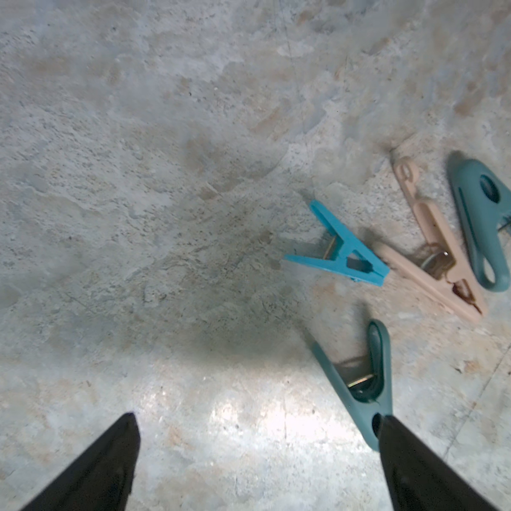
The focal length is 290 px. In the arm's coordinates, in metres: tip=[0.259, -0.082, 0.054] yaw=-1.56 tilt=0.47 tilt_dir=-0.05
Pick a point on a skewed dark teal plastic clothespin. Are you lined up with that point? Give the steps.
Skewed dark teal plastic clothespin: pixel (492, 210)
Going straight down, the gripper lands at: (256, 369)
Gap right in the image ~ 0.105 m
Gap up in the image ~ 0.070 m
Image right, in the arm's axes = (cos(yaw), sin(yaw)) = (cos(-1.56), sin(-1.56)) = (0.011, -1.000)
Image up, in the arm's axes = (-sin(yaw), cos(yaw)) = (1.000, 0.011)
Move = gap right * image right + gap up * image up = 0.105 * (0.011, -1.000) + 0.070 * (1.000, 0.011) = (0.071, -0.104) m
Target = tip + move = (0.259, -0.082) + (0.071, -0.104) = (0.330, -0.186) m
Distance to move = sqrt(0.071**2 + (-0.104)**2) = 0.126 m
Lined up (within 0.02 m)? 0.126 >= 0.02, so no
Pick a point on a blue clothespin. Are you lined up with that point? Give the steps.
Blue clothespin: pixel (367, 270)
Going straight down, the gripper lands at: (256, 369)
Gap right in the image ~ 0.053 m
Gap up in the image ~ 0.044 m
Image right, in the arm's axes = (cos(yaw), sin(yaw)) = (cos(-1.56), sin(-1.56)) = (0.011, -1.000)
Image up, in the arm's axes = (-sin(yaw), cos(yaw)) = (1.000, 0.011)
Move = gap right * image right + gap up * image up = 0.053 * (0.011, -1.000) + 0.044 * (1.000, 0.011) = (0.045, -0.053) m
Target = tip + move = (0.259, -0.082) + (0.045, -0.053) = (0.304, -0.135) m
Distance to move = sqrt(0.045**2 + (-0.053)**2) = 0.070 m
Lined up (within 0.02 m)? 0.070 >= 0.02, so no
